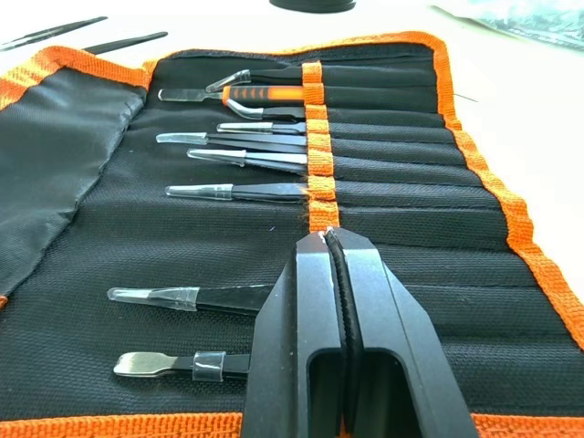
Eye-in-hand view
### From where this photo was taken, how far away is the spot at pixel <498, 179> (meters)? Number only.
0.147

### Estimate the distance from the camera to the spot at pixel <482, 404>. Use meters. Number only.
0.088

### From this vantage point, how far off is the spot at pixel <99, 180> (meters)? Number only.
0.143

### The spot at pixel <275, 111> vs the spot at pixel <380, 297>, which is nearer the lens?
spot at pixel <380, 297>

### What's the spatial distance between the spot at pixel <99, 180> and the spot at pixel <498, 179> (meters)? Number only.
0.164

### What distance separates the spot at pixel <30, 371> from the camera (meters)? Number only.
0.089

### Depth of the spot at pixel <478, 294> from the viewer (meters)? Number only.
0.108

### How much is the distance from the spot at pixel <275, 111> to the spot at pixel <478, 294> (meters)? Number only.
0.125

